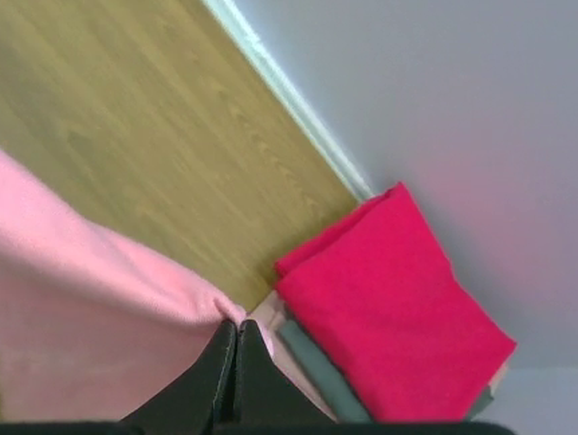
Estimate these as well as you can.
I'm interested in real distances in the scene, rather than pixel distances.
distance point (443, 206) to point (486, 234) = 5.9 centimetres
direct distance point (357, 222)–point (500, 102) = 18.4 centimetres
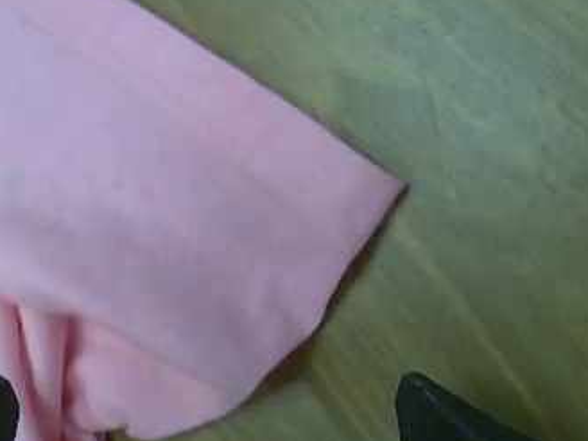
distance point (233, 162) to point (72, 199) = 5.7 centimetres
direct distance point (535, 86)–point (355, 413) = 9.0 centimetres
